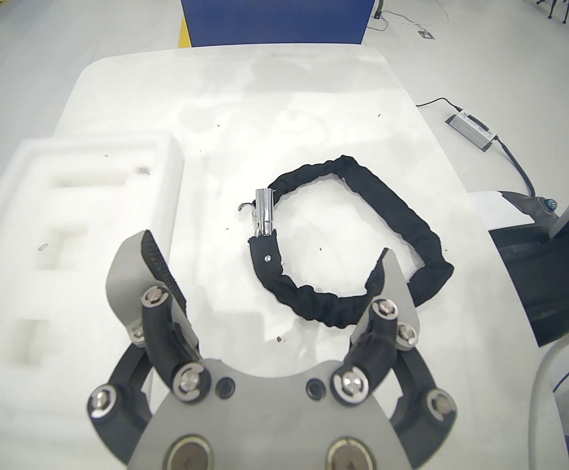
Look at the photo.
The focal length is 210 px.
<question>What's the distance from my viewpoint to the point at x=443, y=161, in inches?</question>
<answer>About 12.1 inches</answer>
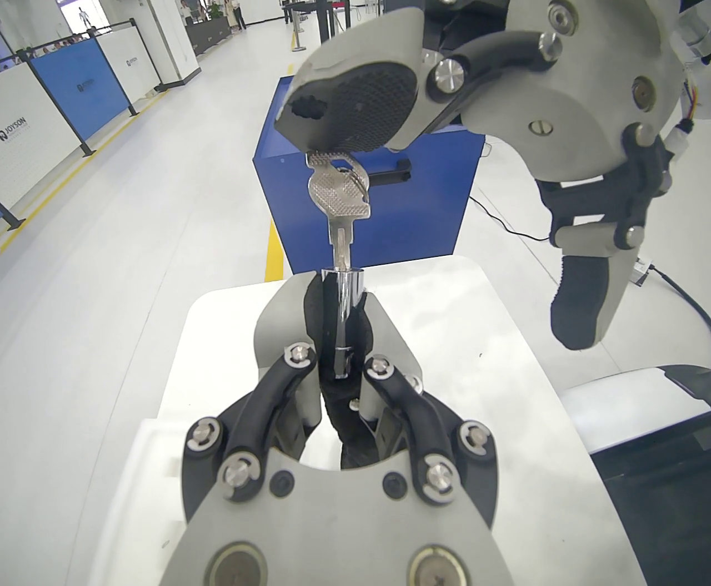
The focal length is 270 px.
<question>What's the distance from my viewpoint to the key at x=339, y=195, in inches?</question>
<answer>About 4.5 inches</answer>
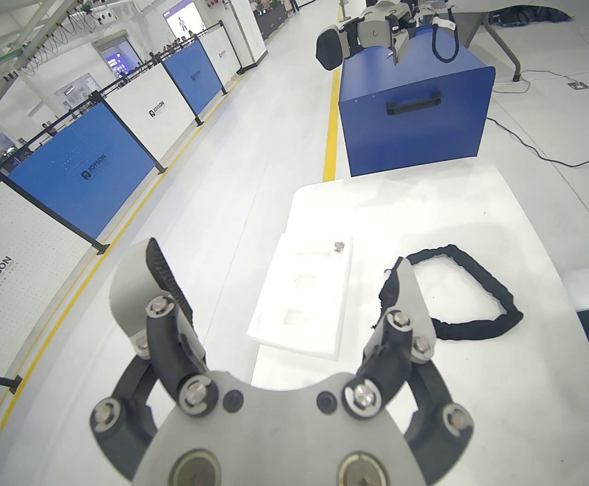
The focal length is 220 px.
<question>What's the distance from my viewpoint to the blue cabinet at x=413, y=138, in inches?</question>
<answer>About 26.7 inches</answer>
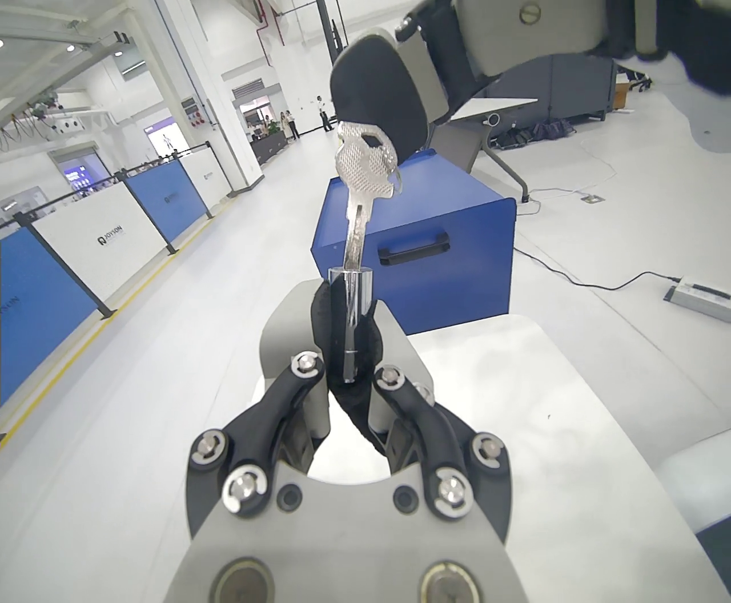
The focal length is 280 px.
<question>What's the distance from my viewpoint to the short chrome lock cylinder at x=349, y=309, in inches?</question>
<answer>About 4.5 inches</answer>
